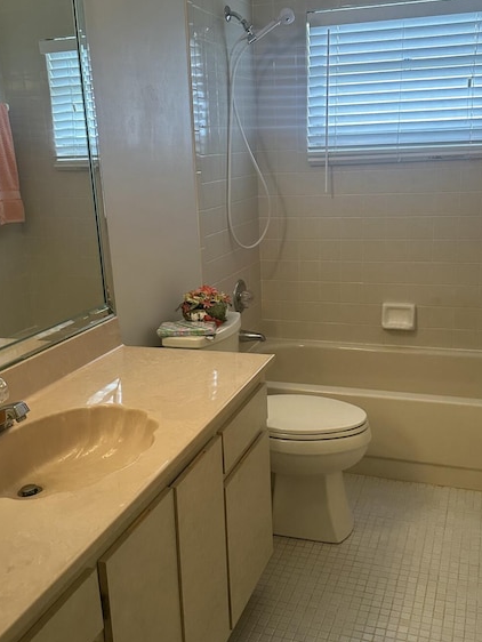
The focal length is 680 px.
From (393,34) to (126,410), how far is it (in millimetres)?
2412

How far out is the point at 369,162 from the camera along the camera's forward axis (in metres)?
3.36

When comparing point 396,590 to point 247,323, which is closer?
point 396,590

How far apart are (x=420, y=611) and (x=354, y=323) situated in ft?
5.64

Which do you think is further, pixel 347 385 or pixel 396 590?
pixel 347 385

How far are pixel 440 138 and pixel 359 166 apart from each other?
0.40 meters

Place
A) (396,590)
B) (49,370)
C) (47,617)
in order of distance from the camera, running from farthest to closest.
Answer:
1. (396,590)
2. (49,370)
3. (47,617)

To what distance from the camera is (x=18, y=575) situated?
1006mm

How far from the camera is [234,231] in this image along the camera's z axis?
325 cm

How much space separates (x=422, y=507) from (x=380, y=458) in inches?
12.1

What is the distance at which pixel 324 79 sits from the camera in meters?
3.36

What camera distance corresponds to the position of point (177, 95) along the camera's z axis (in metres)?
2.61

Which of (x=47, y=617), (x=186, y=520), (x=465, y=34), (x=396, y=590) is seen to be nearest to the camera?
(x=47, y=617)

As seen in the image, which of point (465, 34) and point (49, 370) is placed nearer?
point (49, 370)

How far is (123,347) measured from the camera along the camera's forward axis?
7.25 ft

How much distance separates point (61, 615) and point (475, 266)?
276 centimetres

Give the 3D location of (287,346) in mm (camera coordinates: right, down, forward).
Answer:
(249, 139, 3625)

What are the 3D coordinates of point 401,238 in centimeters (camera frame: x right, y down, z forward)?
(80, -41, 338)

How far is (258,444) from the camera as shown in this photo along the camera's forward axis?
6.48 feet

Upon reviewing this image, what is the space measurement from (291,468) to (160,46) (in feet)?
5.22

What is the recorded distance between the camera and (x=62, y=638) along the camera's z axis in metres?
1.04

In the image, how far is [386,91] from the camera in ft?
10.7

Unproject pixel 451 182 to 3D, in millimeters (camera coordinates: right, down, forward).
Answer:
(1009, -663, 3240)
